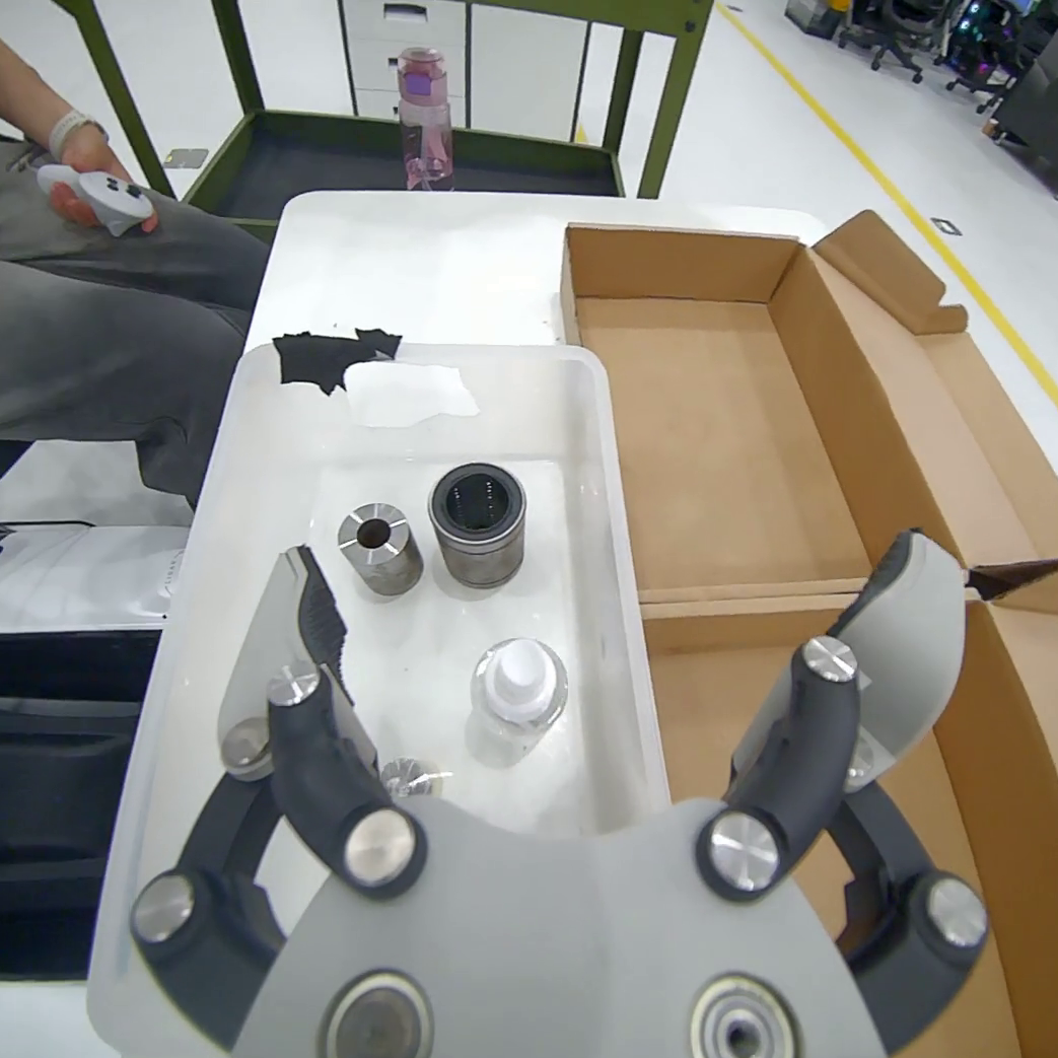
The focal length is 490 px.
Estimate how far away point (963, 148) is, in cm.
250.4
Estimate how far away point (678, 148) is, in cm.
191.7
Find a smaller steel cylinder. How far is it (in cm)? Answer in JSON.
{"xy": [379, 549], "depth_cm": 26.4}
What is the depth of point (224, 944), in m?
0.060
